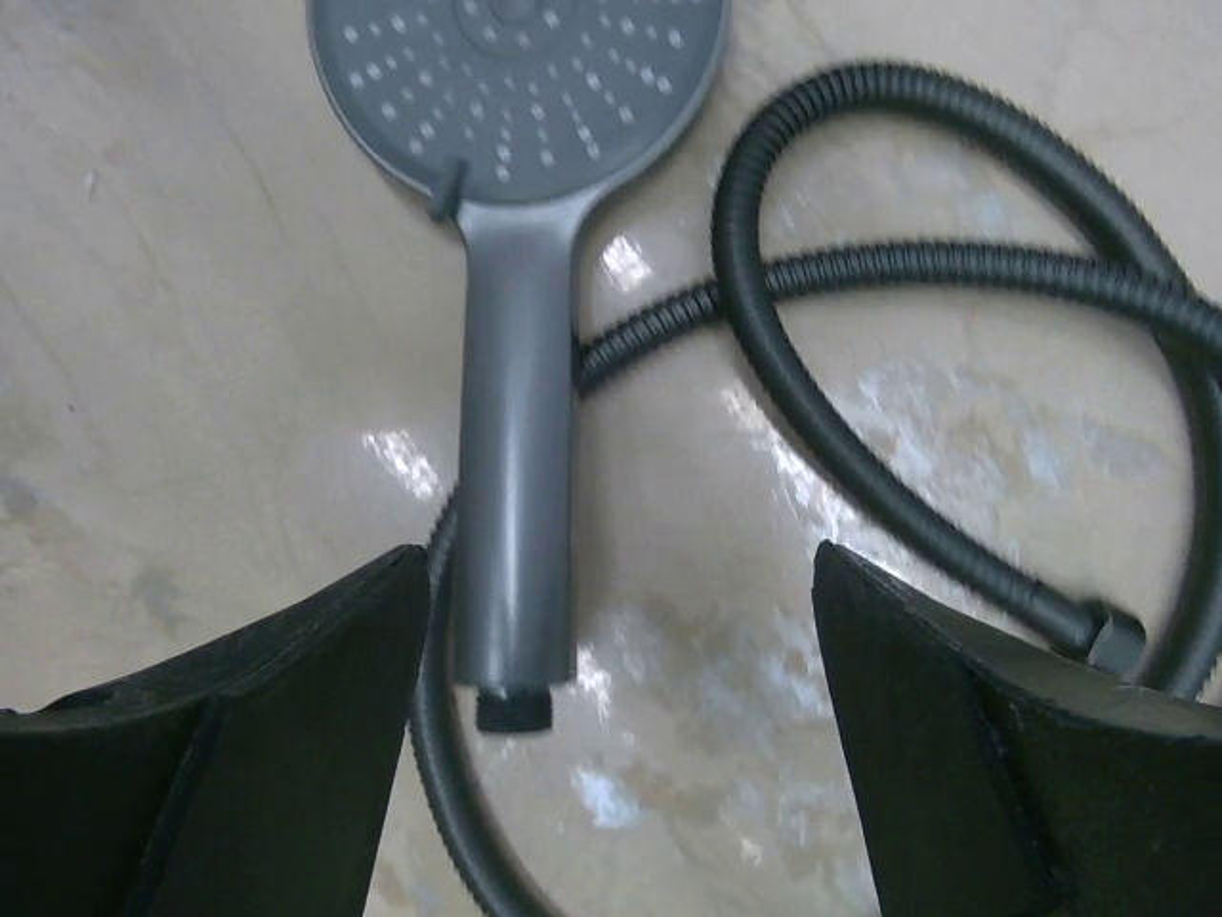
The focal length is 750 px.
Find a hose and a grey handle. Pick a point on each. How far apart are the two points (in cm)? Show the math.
Hose: at (1135, 281), depth ≈ 19.8 cm
Grey handle: at (516, 453), depth ≈ 19.6 cm
Gap across the image ≈ 17.1 cm
Depth gap = 19.8 - 19.6 = 0.2 cm
Total distance = sqrt(gap across the image^2 + depth gap^2) = sqrt(17.1^2 + 0.2^2) = 17.1 cm
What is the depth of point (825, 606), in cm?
13.7
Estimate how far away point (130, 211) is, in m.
0.24
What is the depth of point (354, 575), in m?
0.12
